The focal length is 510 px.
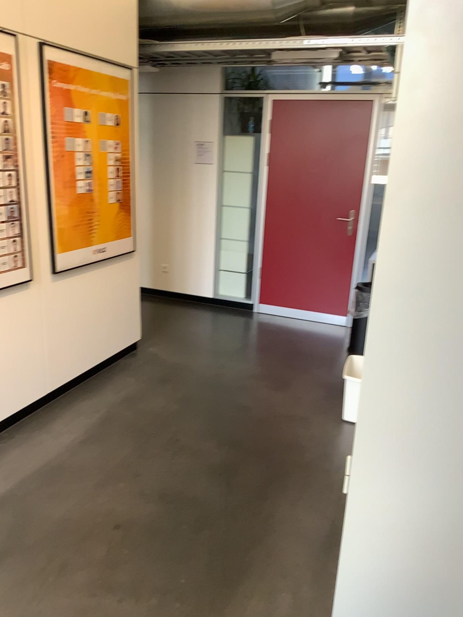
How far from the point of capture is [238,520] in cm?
234

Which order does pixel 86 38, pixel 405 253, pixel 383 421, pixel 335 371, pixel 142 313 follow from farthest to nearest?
pixel 142 313, pixel 335 371, pixel 86 38, pixel 383 421, pixel 405 253

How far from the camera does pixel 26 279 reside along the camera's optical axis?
2.96 m

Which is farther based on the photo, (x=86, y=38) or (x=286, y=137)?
(x=286, y=137)

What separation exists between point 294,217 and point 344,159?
71 centimetres

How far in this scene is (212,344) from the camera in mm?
4387

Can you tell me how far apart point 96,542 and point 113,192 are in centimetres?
231

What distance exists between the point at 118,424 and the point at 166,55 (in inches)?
126

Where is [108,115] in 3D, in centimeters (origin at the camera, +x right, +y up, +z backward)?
(-82, 125, -344)

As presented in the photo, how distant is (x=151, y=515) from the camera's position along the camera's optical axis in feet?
7.69

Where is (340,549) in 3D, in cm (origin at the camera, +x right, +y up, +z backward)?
(25, -57, -117)

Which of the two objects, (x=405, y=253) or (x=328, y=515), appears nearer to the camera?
(x=405, y=253)

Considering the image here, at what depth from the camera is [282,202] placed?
197 inches

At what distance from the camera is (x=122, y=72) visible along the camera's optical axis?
3.53 m

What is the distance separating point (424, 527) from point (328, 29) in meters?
3.98

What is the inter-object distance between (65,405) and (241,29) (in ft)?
10.9

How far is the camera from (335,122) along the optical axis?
15.6 feet

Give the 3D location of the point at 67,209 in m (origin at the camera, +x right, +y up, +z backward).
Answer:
(-1.01, 0.57, -3.18)

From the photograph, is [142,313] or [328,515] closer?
[328,515]

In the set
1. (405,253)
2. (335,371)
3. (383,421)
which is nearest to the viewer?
(405,253)

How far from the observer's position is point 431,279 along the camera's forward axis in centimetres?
92

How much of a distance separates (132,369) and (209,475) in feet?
4.58

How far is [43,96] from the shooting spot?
2852 millimetres
